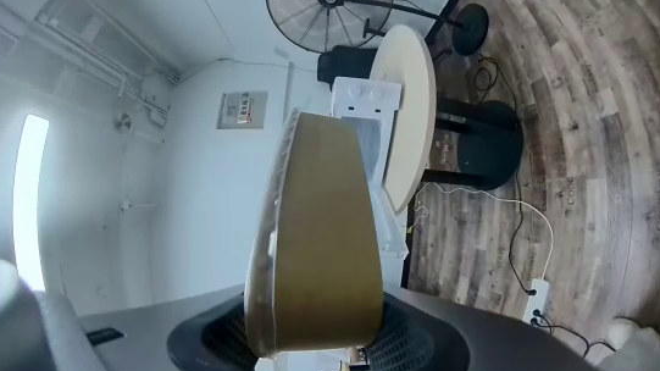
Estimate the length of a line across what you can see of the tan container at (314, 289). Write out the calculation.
Actual size ≈ 5.8 cm
Opposite edges: (258, 234), (375, 234)
Apparent size = 375 - 258 = 117 px
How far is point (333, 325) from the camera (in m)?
0.065
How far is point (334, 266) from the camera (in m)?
0.077
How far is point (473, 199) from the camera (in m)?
1.015
